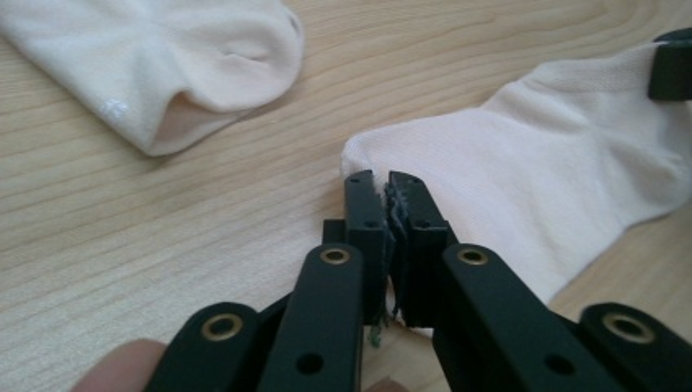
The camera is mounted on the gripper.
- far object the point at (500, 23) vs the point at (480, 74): the point at (500, 23)
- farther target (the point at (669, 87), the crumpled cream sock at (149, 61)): the point at (669, 87)
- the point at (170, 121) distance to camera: 0.11 m
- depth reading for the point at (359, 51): 0.17 m
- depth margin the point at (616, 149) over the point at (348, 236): 0.08 m
